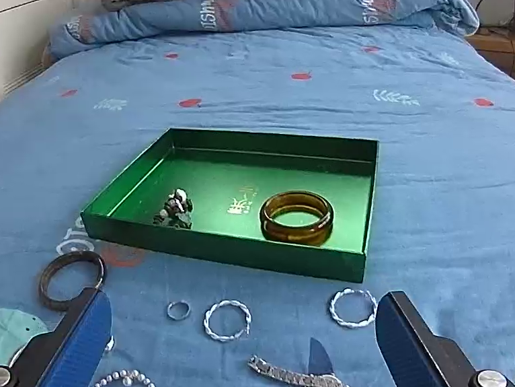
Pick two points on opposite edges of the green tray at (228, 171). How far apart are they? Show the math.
Physical size ~ 30.7 cm
Edge pixels: (114, 180), (371, 212)
Size in pixels = sqrt((371 - 114)**2 + (212 - 180)**2) = 259 px
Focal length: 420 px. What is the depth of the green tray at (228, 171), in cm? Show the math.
Depth = focal length * physical size / size in pixels = 420 * 30.7 / 259 = 49.8 cm
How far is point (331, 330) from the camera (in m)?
0.312
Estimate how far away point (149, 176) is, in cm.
54.7
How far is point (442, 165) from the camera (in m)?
0.507
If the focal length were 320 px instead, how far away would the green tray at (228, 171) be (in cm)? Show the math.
Depth = focal length * physical size / size in pixels = 320 * 30.7 / 259 = 37.9 cm
